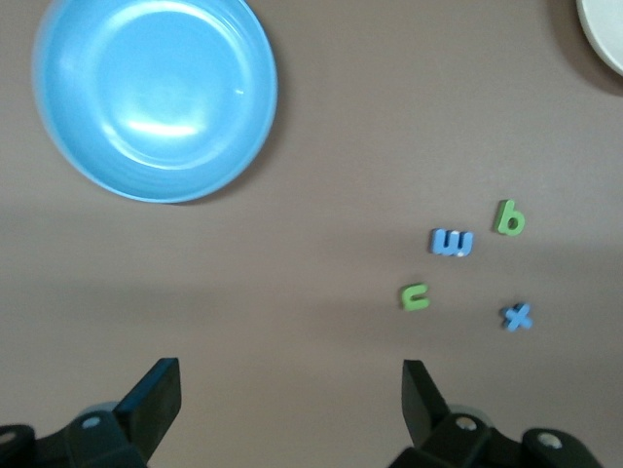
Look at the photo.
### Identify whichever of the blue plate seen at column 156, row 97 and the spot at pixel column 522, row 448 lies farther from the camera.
blue plate seen at column 156, row 97

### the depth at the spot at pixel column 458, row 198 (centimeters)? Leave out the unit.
36.3

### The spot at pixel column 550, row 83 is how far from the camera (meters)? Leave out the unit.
0.355

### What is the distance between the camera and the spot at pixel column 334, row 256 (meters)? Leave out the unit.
0.364

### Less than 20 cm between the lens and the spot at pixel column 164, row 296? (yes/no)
no

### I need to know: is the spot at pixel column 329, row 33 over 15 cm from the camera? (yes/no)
yes

